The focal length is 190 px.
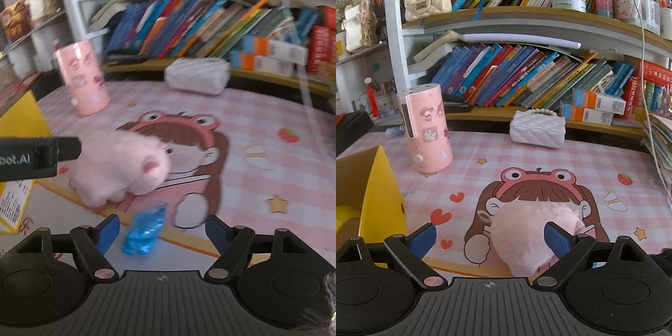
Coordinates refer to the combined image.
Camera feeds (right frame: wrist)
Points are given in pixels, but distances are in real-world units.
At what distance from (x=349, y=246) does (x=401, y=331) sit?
6.0 centimetres

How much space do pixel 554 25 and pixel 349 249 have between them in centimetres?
59.3

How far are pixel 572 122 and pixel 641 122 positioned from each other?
255 millimetres

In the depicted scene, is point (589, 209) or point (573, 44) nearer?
point (589, 209)

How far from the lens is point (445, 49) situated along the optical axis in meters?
0.422

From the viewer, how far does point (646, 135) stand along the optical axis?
420mm

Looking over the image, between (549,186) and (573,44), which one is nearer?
(549,186)

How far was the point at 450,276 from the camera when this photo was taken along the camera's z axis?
19.5 centimetres

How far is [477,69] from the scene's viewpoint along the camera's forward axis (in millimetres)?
482

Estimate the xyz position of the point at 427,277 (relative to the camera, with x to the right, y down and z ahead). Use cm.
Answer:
(-2.7, 4.0, 5.8)

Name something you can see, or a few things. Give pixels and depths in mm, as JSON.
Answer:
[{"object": "bench", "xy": [542, 165], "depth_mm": 375}]

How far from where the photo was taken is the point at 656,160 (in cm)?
22.6

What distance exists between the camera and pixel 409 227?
9.90 inches

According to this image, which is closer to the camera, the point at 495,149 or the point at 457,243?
the point at 457,243

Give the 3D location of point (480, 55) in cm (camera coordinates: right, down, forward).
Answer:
(-5.8, -30.5, 45.7)

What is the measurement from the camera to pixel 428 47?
43.1 centimetres

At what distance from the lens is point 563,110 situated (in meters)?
0.463

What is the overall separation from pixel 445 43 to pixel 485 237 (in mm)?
479
